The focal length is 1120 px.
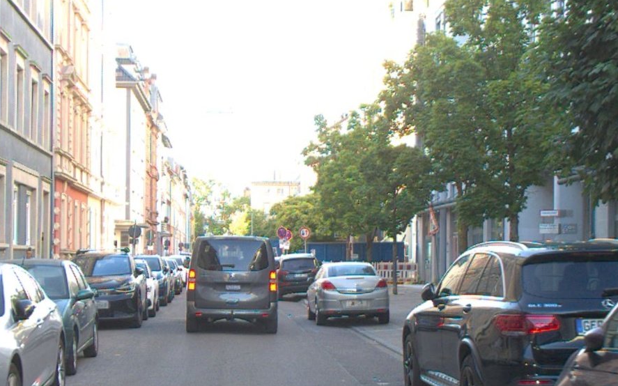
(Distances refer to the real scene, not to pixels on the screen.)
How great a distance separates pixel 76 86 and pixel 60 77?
179 cm

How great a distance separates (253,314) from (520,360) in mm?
13024

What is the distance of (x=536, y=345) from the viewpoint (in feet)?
29.3

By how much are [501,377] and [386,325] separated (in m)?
16.7

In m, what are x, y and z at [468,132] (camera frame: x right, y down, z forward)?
(4.06, -1.47, 29.09)

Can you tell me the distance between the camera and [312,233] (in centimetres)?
7151

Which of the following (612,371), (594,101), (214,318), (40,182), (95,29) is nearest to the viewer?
(612,371)

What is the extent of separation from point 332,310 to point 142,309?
433 cm

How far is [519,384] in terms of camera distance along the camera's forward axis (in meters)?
8.91

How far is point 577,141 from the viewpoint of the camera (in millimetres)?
15558

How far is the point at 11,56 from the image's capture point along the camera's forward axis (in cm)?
3271

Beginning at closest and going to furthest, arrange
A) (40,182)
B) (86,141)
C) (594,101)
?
(594,101) < (40,182) < (86,141)

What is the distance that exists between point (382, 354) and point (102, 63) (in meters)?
41.7

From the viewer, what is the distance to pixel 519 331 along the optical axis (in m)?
9.05

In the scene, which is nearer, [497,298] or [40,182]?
[497,298]

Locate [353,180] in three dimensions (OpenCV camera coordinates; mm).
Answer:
(1954, -536, 49762)

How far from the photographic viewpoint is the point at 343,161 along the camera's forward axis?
170 feet

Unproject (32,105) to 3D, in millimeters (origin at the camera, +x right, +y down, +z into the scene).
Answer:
(-9088, -2751, 36772)

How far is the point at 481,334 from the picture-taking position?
9455 millimetres

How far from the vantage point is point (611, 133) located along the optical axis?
13697 mm

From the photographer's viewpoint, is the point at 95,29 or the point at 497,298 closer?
the point at 497,298

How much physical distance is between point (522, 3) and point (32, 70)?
17886 mm
